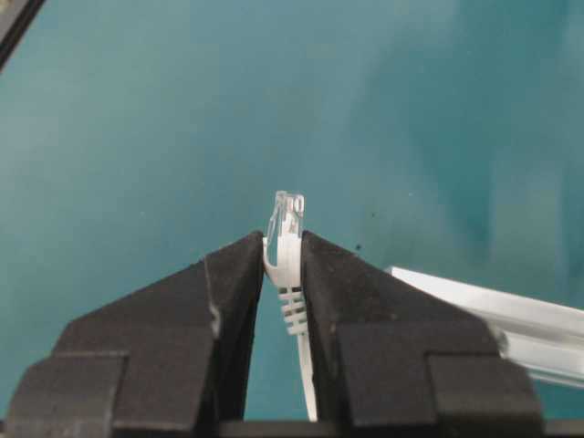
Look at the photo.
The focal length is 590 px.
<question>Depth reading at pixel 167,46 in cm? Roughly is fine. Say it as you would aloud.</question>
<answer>Twenty-eight centimetres</answer>
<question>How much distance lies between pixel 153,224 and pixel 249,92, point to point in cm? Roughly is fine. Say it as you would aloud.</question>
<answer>Eight centimetres</answer>
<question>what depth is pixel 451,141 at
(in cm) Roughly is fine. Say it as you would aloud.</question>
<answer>Thirty-one centimetres</answer>
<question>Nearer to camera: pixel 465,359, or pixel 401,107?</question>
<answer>Pixel 465,359</answer>
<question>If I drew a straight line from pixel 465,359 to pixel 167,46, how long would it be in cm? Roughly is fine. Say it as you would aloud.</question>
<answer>Twenty-four centimetres</answer>
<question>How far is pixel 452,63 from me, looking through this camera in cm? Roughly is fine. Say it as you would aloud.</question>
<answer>Thirty-two centimetres</answer>
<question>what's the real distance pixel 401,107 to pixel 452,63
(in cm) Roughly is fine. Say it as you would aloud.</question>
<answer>Four centimetres</answer>
